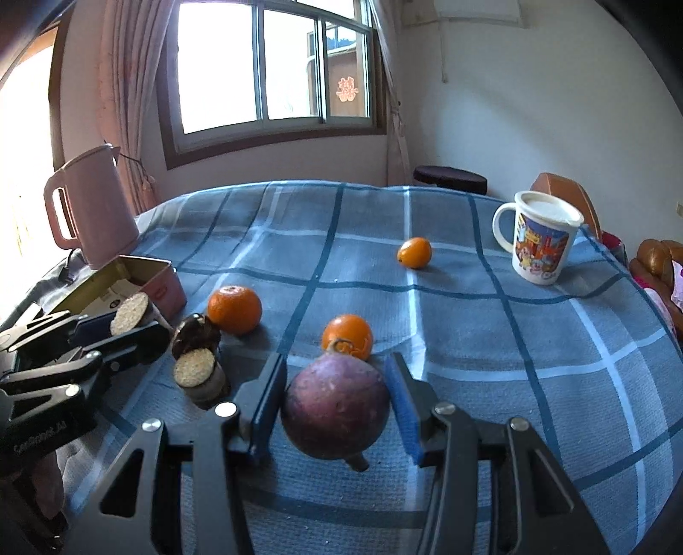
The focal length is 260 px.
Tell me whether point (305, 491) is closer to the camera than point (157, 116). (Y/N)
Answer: Y.
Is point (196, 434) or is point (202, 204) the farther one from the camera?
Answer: point (202, 204)
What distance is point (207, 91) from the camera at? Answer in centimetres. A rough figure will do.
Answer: 95
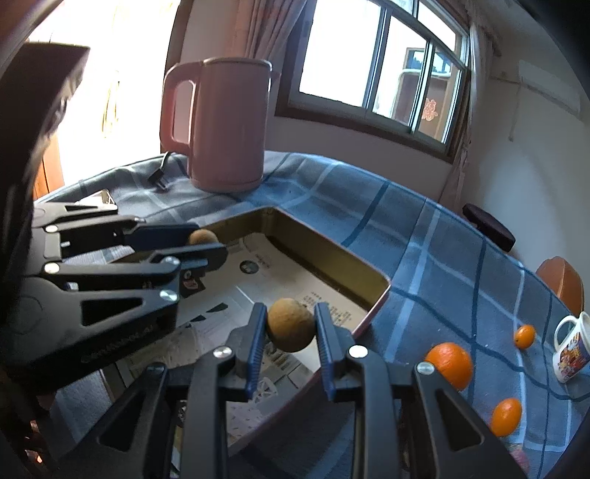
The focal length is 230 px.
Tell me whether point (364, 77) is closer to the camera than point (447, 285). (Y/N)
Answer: N.
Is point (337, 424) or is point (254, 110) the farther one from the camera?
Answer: point (254, 110)
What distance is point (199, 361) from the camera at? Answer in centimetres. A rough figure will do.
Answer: 7
